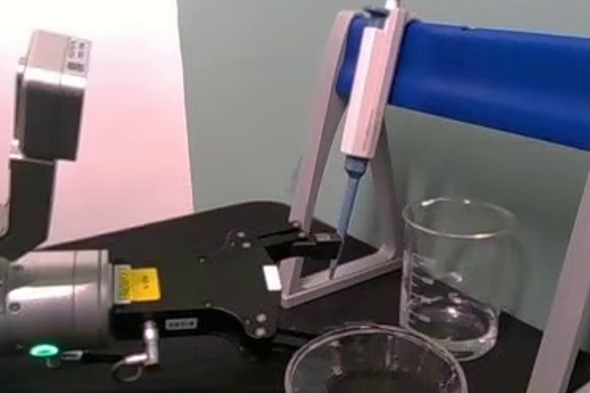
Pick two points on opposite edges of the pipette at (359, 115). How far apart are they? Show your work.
True size ≈ 3.1 cm
Edge pixels: (345, 112), (382, 121)
Apparent size = √((382 − 345)² + (121 − 112)²) = 38 px
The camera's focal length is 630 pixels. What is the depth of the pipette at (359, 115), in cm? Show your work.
Depth = focal length × true size / apparent size = 630 × 3.1 / 38 = 51.4 cm
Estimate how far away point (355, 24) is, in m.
0.536
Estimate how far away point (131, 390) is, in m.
0.480
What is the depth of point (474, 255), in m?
0.488
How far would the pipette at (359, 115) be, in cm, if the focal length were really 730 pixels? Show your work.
Depth = focal length × true size / apparent size = 730 × 3.1 / 38 = 59.6 cm
